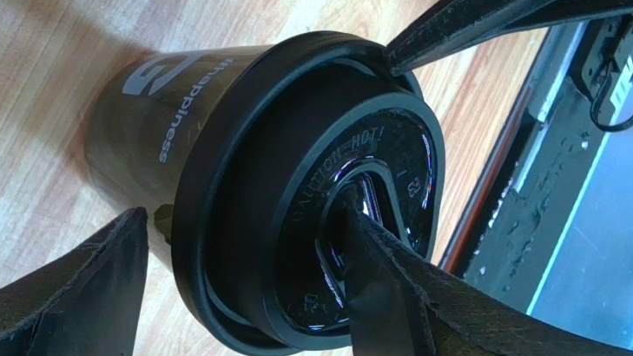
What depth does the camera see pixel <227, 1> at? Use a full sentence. Relative to the camera, pixel <227, 1> sits at a depth of 0.226 m.
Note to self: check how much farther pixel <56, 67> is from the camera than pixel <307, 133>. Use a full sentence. Behind pixel <307, 133>, at a greater camera distance, sits pixel <56, 67>, by 0.059 m.
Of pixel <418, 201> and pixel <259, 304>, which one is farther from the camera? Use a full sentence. In terms of distance to the camera, between pixel <259, 304> and pixel <418, 201> the larger belongs to pixel <418, 201>.
